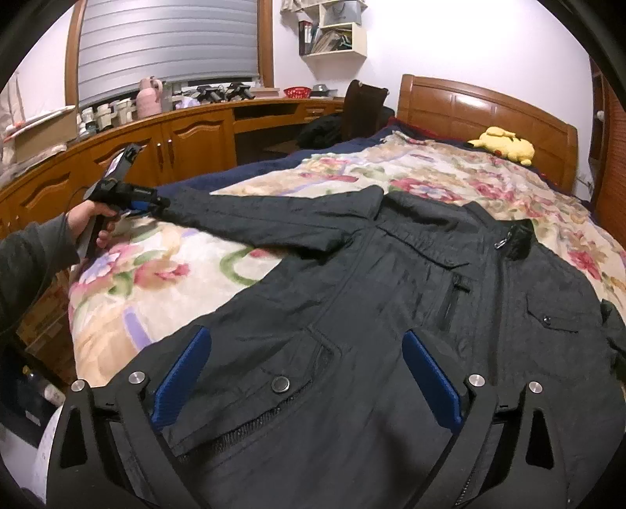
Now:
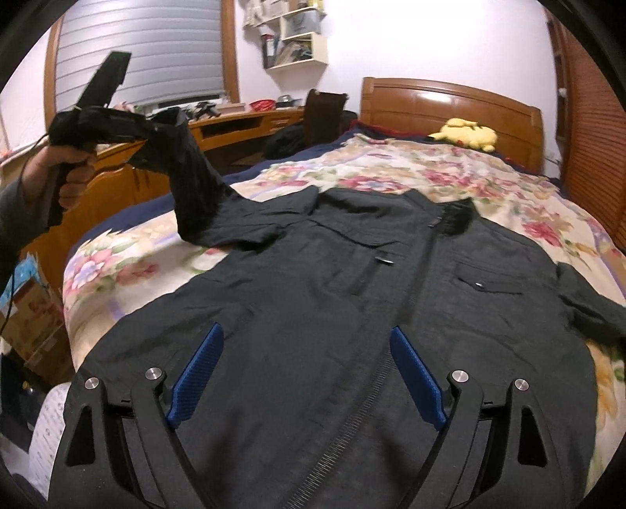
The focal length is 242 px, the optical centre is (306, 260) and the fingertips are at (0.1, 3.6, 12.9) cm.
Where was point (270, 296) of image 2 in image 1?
[349, 328]
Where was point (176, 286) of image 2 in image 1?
[219, 301]
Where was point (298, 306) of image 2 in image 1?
[387, 344]
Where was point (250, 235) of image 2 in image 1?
[312, 241]
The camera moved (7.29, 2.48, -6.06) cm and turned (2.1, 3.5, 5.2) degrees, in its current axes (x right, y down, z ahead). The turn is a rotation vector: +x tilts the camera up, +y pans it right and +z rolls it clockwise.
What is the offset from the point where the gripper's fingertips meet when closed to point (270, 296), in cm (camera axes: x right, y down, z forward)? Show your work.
In image 1: (349, 328)
Lens distortion: small
Corrected for the turn = (349, 328) rotated by (-2.1, -3.5, -5.2) degrees = (341, 333)
Shift in x = 341 - 270 = 71 px
Pixels from centre = 341 - 306 = 35 px
Depth = (focal length × move right - pixels from centre × move ahead) / shift = (242 × 7.29 - 35 × (-6.06)) / 71 = (1764.18 - (-212.1)) / 71 = 1976.28 / 71 = 27.8 cm
Right of the camera = (x - centre x) × depth / focal length = (270 - 306) × 27.8 / 242 = -4.1 cm
Down from the camera = (y - centre y) × depth / focal length = (296 - 260) × 27.8 / 242 = 4.1 cm
Offset = (right, down, depth) - fingertips = (-4.1, 4.1, 27.8) - (0.1, 3.6, 12.9) = (-4.2, 0.5, 14.9) cm
Between the fingers? no
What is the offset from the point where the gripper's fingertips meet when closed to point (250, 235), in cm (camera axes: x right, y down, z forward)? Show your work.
In image 1: (312, 241)
Lens distortion: small
Corrected for the turn = (312, 241) rotated by (-2.1, -3.5, -5.2) degrees = (296, 250)
Shift in x = 296 - 250 = 46 px
Pixels from centre = 296 - 306 = -10 px
Depth = (focal length × move right - pixels from centre × move ahead) / shift = (242 × 7.29 - (-10) × (-6.06)) / 46 = (1764.18 - 60.6) / 46 = 1703.58 / 46 = 37.0 cm
Right of the camera = (x - centre x) × depth / focal length = (250 - 306) × 37.0 / 242 = -8.6 cm
Down from the camera = (y - centre y) × depth / focal length = (235 - 260) × 37.0 / 242 = -3.8 cm
Offset = (right, down, depth) - fingertips = (-8.6, -3.8, 37.0) - (0.1, 3.6, 12.9) = (-8.7, -7.4, 24.1) cm
Between the fingers? no
